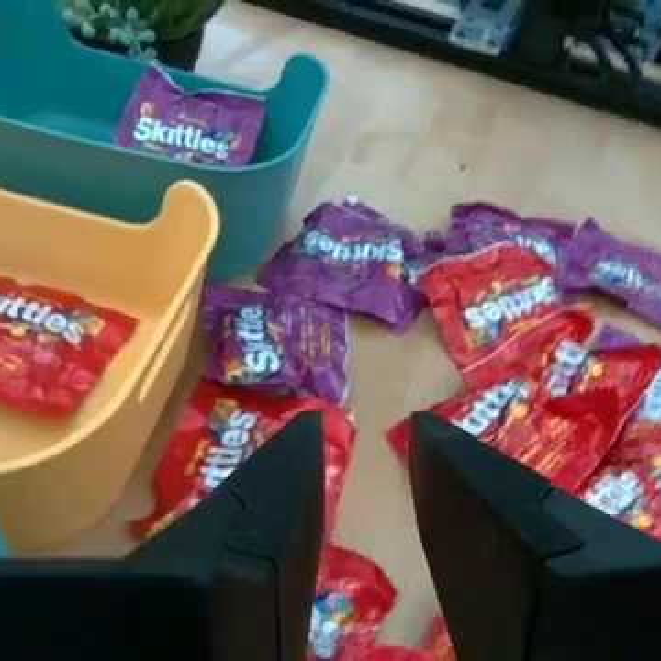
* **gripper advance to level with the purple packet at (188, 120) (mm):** 283
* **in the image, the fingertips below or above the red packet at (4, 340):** below
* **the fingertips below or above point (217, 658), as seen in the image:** above
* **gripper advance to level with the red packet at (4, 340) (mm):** 133
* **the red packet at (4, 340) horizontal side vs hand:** left
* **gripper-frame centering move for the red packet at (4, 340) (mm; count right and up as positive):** (-142, -30)
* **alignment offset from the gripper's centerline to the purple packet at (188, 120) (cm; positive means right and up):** (-9.1, 5.6)
